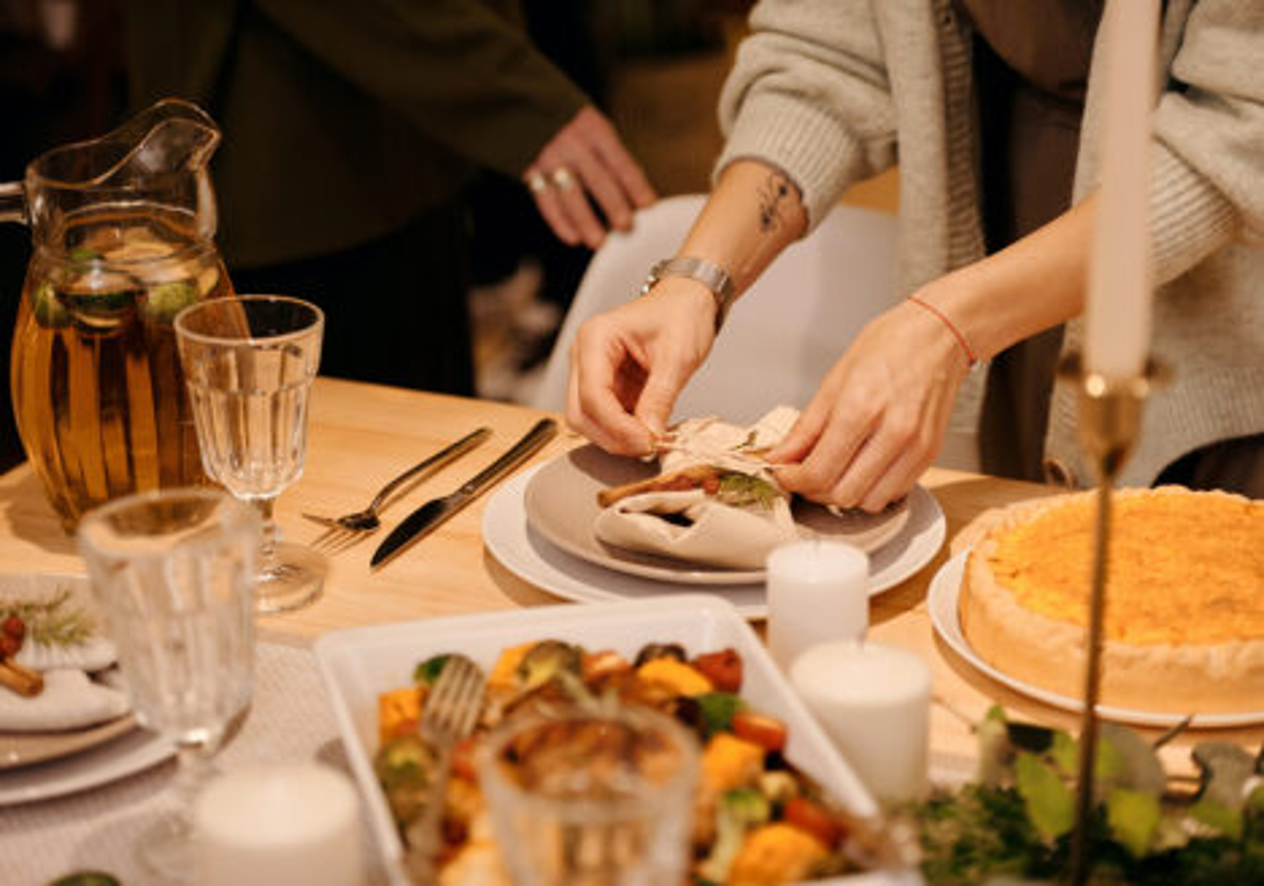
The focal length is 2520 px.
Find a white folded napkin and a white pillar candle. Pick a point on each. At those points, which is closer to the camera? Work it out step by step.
White folded napkin: pixel (706, 511), depth ≈ 135.1 cm
White pillar candle: pixel (871, 711), depth ≈ 112.7 cm
Comparison: 112.7 < 135.1
Closer: white pillar candle
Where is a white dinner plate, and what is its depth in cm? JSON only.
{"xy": [625, 584], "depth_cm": 139.0}
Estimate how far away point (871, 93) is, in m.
1.812
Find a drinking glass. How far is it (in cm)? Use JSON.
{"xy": [257, 417], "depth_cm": 135.3}
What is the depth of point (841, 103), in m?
1.801
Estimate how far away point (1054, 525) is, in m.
1.378
